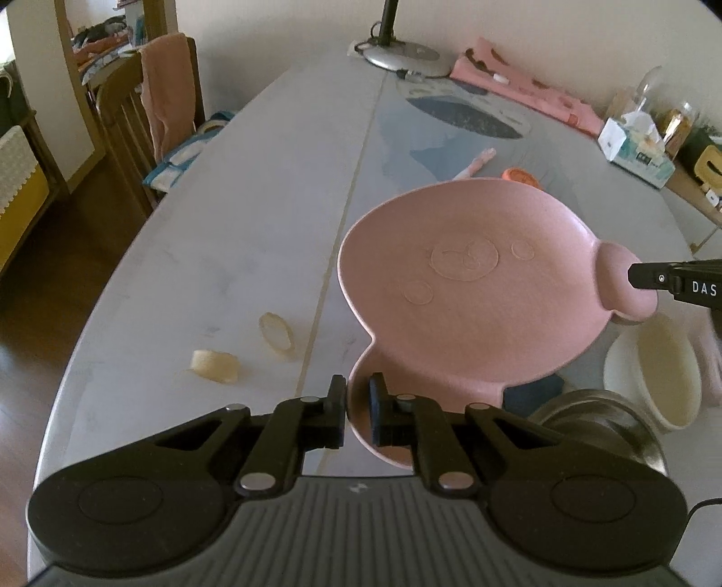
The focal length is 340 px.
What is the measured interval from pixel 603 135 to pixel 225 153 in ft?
2.290

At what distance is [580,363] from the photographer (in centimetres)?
25.2

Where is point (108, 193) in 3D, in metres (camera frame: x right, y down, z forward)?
(-1.283, -0.553, 1.328)

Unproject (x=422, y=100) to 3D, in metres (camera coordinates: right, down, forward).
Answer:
(0.106, -0.327, 0.474)

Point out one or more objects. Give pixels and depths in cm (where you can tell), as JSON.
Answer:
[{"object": "cream bowl", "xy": [654, 370]}, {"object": "grey table", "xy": [253, 235], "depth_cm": 28.6}, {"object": "metal bowl", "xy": [600, 416], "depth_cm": 17.5}, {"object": "chair", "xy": [136, 122], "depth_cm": 60.4}, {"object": "pink bear-face plate", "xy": [469, 289]}]

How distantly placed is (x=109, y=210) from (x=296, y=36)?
1.217m

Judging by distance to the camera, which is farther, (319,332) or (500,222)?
(319,332)

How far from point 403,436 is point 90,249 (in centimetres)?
161.4

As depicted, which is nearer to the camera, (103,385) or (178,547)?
(178,547)

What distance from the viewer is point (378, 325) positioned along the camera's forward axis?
0.171 m

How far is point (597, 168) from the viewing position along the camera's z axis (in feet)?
1.487

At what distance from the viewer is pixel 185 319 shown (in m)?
0.237

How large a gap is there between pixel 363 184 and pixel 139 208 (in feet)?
2.154

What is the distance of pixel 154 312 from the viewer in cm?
23.6

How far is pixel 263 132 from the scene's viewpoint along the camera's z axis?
1.230ft

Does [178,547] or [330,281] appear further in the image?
[330,281]

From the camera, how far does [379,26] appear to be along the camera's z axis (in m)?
0.528

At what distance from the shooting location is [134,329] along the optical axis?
22.6cm
